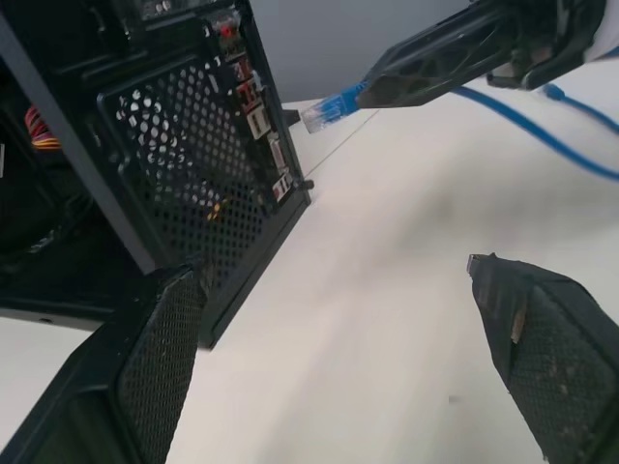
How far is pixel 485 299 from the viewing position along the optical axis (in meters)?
0.095

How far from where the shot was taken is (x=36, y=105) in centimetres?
16.0

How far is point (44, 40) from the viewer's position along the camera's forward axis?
0.158 meters

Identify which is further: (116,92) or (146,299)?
(116,92)

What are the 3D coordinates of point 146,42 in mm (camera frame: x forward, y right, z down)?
(204, -88, -105)

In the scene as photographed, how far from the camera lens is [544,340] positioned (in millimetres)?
70

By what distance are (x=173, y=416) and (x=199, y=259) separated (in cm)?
3.9

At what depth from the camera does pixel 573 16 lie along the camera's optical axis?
6.03 inches

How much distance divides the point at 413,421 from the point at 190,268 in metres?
0.135

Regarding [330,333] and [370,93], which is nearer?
[370,93]

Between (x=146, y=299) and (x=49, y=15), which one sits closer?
(x=146, y=299)

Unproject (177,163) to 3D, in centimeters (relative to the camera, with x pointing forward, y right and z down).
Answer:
(22.4, -7.8, -4.2)

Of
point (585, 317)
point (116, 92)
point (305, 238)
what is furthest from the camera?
point (305, 238)

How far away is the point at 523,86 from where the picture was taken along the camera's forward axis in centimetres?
16.8

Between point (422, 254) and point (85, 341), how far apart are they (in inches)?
9.30

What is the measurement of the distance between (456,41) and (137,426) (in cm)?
17.5

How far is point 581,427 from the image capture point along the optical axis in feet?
0.201

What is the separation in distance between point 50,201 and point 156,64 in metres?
0.335

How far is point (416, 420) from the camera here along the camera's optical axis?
6.79 inches

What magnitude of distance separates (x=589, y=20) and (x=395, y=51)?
0.255 ft

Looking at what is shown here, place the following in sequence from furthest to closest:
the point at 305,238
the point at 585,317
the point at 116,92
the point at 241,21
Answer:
the point at 305,238
the point at 241,21
the point at 116,92
the point at 585,317

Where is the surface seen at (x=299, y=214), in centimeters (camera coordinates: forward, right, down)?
(35.9, -1.0, -1.9)

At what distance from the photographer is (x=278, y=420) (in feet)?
0.643
